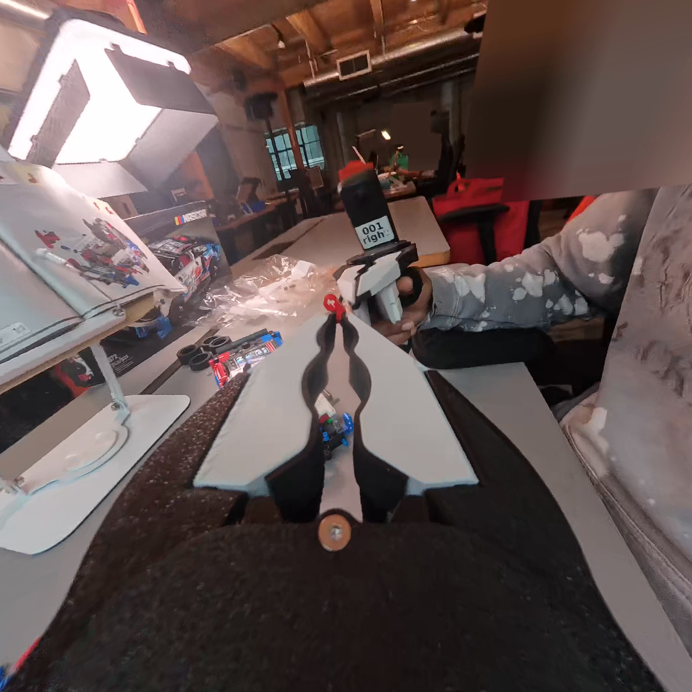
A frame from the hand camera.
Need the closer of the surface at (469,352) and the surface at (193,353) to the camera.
The surface at (469,352).
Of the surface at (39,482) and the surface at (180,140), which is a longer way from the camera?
The surface at (180,140).
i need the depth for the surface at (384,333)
Around 323 mm.
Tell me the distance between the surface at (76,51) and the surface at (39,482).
Around 543 mm.
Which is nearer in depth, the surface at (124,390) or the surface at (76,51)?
The surface at (76,51).
